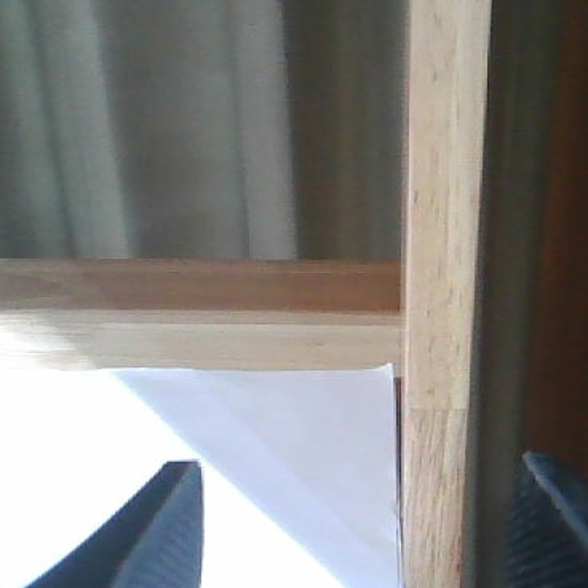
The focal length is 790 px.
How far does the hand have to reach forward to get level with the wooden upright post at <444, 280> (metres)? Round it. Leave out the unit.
0.07

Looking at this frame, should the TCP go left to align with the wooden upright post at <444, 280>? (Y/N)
N

